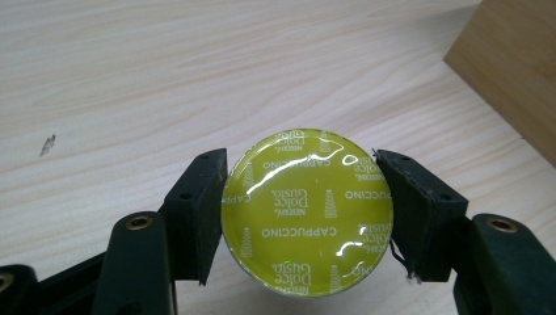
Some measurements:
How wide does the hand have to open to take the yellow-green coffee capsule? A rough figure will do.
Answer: 2 inches
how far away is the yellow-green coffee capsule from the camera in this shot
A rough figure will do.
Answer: Maybe 3 inches.
